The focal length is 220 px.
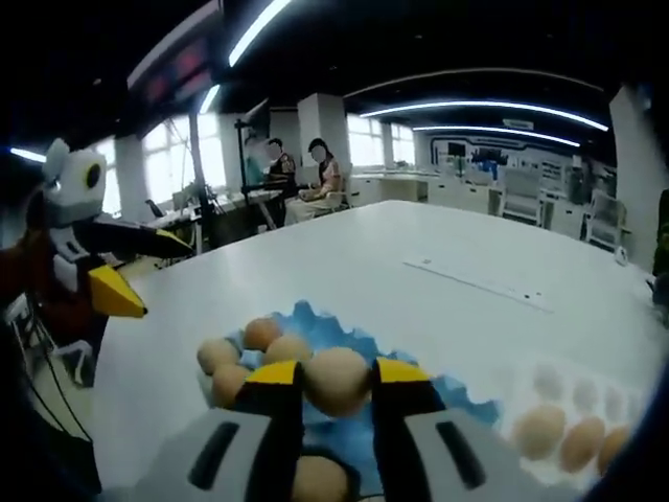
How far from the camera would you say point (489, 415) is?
98mm

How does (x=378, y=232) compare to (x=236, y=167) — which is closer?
(x=378, y=232)

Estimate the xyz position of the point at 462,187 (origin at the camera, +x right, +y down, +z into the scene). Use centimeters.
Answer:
(137.8, -78.6, 204.6)

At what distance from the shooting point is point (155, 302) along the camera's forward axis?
308mm

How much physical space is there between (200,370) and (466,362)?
282 millimetres

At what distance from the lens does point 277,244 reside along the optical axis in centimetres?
55.4

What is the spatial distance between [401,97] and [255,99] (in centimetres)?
320.1

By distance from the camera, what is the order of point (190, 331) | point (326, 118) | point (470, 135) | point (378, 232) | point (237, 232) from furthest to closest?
point (470, 135)
point (326, 118)
point (237, 232)
point (378, 232)
point (190, 331)

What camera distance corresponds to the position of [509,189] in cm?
163.5

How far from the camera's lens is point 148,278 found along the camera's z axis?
1.337 feet

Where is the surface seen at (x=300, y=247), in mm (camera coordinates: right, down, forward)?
(-88, -28, 515)

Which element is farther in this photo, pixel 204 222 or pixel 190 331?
pixel 204 222

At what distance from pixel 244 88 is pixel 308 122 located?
148.8 centimetres

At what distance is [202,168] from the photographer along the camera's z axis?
2.055ft

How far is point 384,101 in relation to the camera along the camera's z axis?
417.9 cm

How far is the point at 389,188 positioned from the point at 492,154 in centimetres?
319.1

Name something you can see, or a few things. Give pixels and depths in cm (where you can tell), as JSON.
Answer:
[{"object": "blue egg tray", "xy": [314, 319], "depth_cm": 23.5}, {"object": "white tray", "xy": [570, 403]}]

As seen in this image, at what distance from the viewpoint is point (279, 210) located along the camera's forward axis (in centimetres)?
230.3
